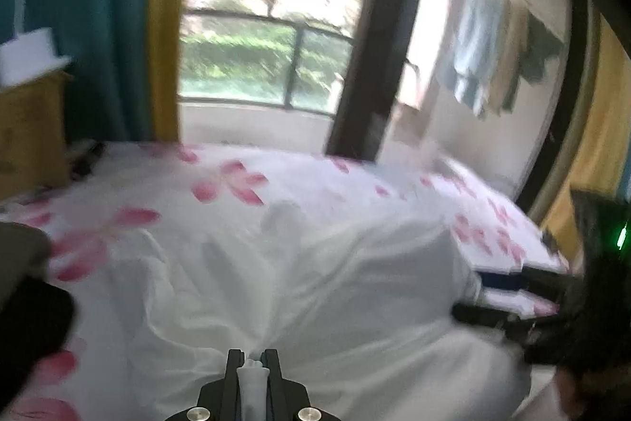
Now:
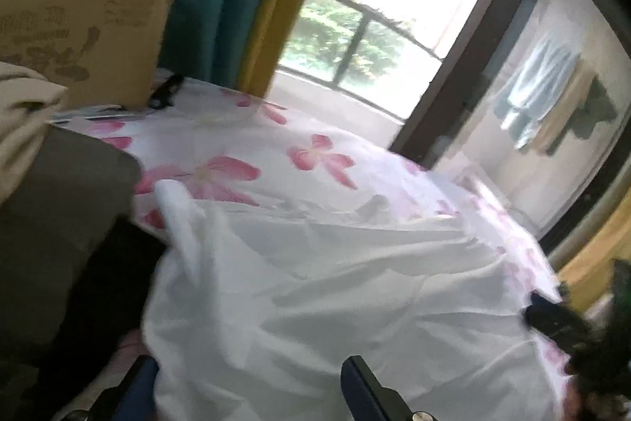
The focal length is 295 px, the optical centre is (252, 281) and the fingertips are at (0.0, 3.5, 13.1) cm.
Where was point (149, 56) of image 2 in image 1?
[55, 140]
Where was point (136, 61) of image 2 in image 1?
[47, 147]
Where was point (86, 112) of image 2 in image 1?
[21, 197]
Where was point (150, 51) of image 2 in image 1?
[54, 136]
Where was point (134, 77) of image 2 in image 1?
[49, 160]
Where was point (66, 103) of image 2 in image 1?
[1, 196]
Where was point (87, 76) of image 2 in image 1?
[14, 168]
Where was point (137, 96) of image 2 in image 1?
[57, 174]
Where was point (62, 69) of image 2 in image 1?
out of view
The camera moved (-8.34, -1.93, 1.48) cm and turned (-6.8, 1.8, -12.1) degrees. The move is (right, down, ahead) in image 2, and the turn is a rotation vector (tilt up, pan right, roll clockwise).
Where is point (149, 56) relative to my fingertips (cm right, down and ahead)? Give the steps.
In image 1: (55, 140)
Lens distortion: too large to triangulate
Estimated depth ≈ 18.3 cm
Right of the camera ≈ -8.7 cm
Down from the camera ≈ -19.0 cm
From the fingertips = (right, down, depth) - fingertips = (-8.7, -19.0, 18.3) - (0.0, 3.5, 13.1) = (-8.7, -22.5, 5.2) cm
Is that point where the fingertips would close? no
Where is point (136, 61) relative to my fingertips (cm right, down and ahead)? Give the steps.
In image 1: (47, 147)
Lens distortion: too large to triangulate
Estimated depth ≈ 18.2 cm
Right of the camera ≈ -9.7 cm
Down from the camera ≈ -18.5 cm
From the fingertips = (right, down, depth) - fingertips = (-9.7, -18.5, 18.2) - (0.0, 3.5, 13.1) = (-9.7, -22.0, 5.1) cm
Is that point where the fingertips would close? no
